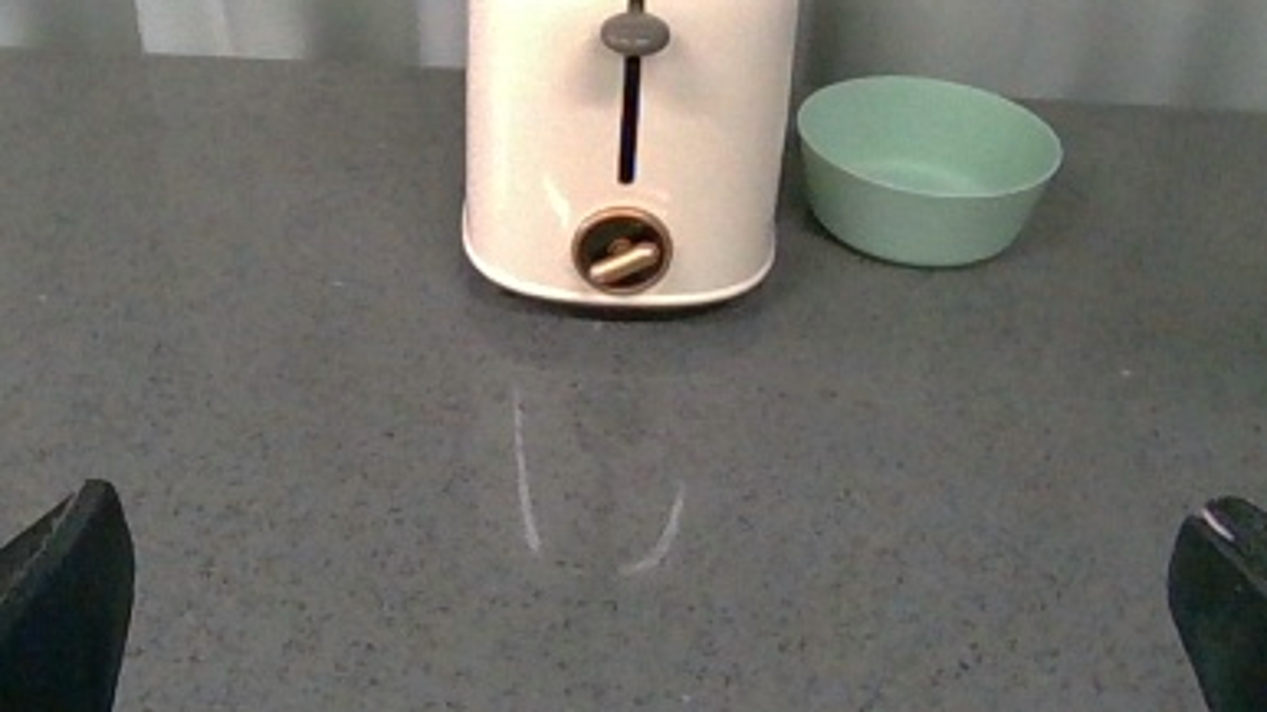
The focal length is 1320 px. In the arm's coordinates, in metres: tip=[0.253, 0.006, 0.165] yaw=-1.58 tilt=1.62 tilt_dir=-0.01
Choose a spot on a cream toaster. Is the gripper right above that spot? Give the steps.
Cream toaster: pixel (631, 27)
Going straight down, the gripper lands: below the image
Gap right in the image: about 0.032 m
Gap up in the image: about 0.364 m
Image right, in the arm's axes = (cos(yaw), sin(yaw)) = (cos(-1.58), sin(-1.58)) = (-0.009, -1.000)
Image up, in the arm's axes = (-sin(yaw), cos(yaw)) = (1.000, -0.009)
Move = gap right * image right + gap up * image up = 0.032 * (-0.009, -1.000) + 0.364 * (1.000, -0.009) = (0.364, -0.035) m
Goal = tip + move = (0.253, 0.006) + (0.364, -0.035) = (0.617, -0.029) m
Length of the move = sqrt(0.364^2 + (-0.035)^2) = 0.366 m
Lined up (within 0.02 m)? 0.366 >= 0.02, so no
